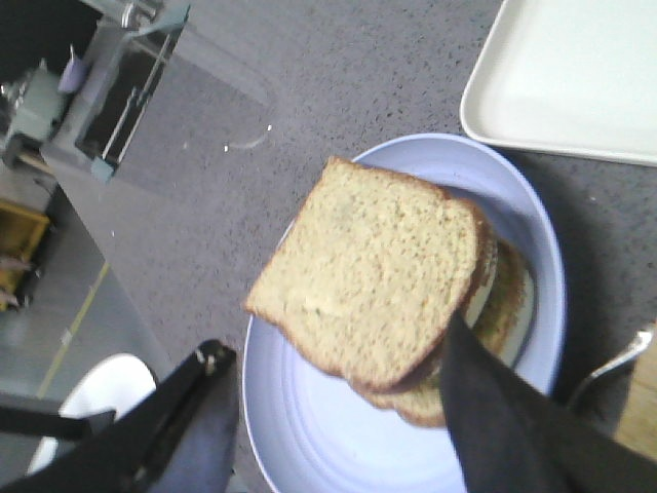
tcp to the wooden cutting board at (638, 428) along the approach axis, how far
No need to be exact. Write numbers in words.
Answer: five centimetres
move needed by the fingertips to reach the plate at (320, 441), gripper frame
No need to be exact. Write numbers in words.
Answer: left one centimetre, down fifteen centimetres, forward fifteen centimetres
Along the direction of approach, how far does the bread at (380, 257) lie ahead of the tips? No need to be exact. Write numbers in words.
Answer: thirteen centimetres
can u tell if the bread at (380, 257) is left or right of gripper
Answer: right
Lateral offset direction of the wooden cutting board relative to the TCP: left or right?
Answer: right
